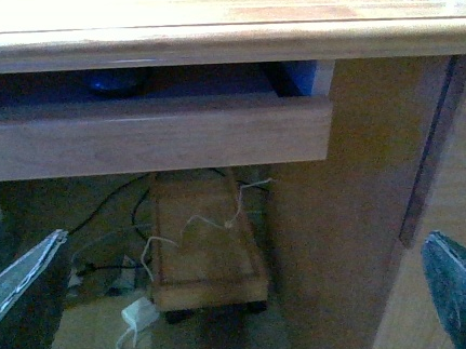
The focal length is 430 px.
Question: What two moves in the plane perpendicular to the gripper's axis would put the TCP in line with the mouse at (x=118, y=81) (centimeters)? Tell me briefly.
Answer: Move 7.2 centimeters left and 4.0 centimeters down.

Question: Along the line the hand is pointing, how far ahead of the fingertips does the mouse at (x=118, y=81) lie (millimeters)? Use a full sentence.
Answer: The axial distance from the jaws to the mouse at (x=118, y=81) is 212 millimeters.

